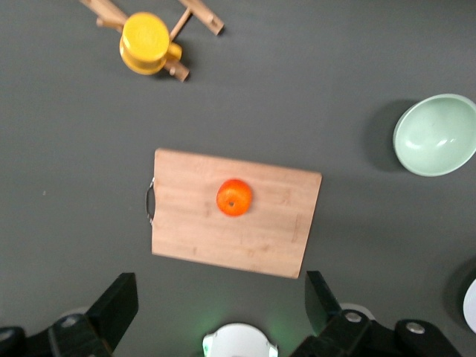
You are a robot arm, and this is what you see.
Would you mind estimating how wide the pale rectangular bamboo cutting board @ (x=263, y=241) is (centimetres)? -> Around 32.6 cm
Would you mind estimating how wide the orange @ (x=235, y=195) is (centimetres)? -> Around 6.2 cm
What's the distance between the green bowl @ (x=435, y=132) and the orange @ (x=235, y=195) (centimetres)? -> Around 37.8 cm
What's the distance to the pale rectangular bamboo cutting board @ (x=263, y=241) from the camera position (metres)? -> Around 0.609 m
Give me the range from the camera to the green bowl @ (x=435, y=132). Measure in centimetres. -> Around 51.4 cm
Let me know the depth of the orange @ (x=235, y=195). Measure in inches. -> Around 20.7 in
